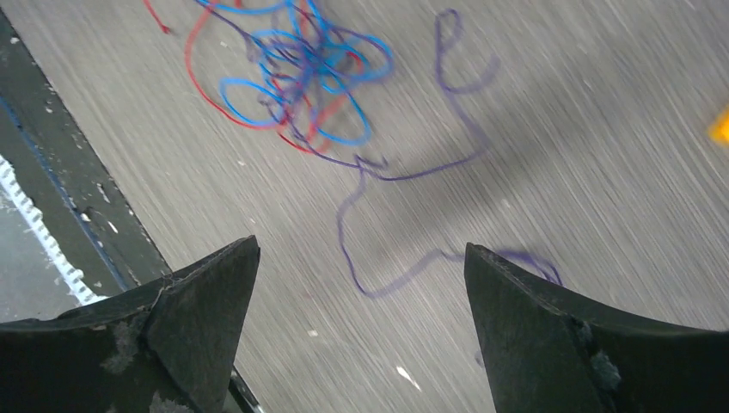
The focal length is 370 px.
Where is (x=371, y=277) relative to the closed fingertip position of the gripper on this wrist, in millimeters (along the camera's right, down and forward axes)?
(7, 39, 151)

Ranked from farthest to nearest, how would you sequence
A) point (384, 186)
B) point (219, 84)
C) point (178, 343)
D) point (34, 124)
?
point (34, 124) > point (219, 84) > point (384, 186) > point (178, 343)

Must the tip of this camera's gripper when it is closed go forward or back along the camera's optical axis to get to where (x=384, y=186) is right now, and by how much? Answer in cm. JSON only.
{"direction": "forward", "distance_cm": 13.4}

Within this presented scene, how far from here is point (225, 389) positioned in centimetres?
11.9

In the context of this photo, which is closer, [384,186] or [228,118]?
[384,186]

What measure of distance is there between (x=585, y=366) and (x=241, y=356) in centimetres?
34.4

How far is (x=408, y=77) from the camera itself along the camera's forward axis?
0.263 meters

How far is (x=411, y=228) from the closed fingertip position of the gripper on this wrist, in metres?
0.140

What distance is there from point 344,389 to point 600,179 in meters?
0.265

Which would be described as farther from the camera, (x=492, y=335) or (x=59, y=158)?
(x=59, y=158)

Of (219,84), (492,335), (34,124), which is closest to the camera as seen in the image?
(492,335)

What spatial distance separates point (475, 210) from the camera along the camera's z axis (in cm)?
26.9

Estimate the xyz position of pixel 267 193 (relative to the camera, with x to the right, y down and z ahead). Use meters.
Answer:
(-0.083, -0.012, 0.311)

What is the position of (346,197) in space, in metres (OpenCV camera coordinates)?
(-0.016, -0.008, 0.293)

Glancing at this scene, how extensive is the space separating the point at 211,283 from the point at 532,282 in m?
0.090

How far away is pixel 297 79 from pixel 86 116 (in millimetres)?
219

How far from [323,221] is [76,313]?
0.745 ft

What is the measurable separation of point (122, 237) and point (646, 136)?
443mm

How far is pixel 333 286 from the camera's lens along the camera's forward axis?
31.1 cm

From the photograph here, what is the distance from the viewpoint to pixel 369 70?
270 mm

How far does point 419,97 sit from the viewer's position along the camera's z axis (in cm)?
26.4

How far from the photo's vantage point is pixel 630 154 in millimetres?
236

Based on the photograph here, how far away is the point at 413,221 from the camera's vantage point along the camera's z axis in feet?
0.927

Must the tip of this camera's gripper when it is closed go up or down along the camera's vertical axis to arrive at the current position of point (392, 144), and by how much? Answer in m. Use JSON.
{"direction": "up", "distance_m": 0.064}

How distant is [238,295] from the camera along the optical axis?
0.130 metres

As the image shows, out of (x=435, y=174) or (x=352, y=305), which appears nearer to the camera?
(x=435, y=174)

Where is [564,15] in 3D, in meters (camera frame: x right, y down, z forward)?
(0.124, -0.121, 0.231)
